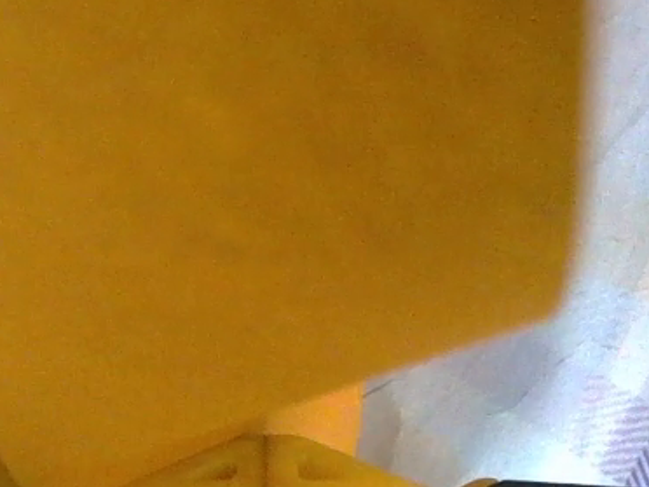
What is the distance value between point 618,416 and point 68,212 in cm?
37.9

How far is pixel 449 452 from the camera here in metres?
0.170

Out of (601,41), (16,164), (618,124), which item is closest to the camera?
(16,164)

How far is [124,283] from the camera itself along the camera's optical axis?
0.061m

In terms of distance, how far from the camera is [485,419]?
18.1 centimetres

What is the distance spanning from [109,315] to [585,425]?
28.8 cm

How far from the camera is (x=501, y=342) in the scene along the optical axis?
0.529 ft

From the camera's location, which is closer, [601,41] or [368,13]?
[368,13]

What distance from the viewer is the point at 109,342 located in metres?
0.063

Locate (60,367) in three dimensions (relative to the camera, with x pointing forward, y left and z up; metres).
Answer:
(0.059, 0.024, -0.011)

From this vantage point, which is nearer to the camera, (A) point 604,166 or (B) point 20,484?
(B) point 20,484

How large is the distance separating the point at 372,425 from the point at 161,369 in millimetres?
63

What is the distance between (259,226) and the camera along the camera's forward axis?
7.2cm

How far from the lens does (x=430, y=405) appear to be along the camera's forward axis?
5.64 inches

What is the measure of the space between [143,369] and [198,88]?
0.029 m

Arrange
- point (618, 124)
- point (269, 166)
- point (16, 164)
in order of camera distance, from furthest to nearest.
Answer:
point (618, 124), point (269, 166), point (16, 164)

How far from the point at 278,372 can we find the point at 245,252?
0.076ft

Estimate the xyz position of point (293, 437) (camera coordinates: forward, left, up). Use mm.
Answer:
(88, 4, -25)

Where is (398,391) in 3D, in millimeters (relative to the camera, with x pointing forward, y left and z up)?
(127, -13, -27)

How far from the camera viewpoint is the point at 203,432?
0.082 meters

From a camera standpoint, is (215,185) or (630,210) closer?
(215,185)

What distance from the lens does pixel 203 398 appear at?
0.078 m
